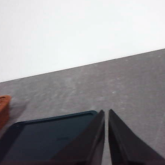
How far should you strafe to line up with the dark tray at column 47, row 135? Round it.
6in to the left.

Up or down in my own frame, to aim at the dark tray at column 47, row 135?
Down.

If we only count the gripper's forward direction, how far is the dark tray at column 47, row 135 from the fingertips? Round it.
9in.

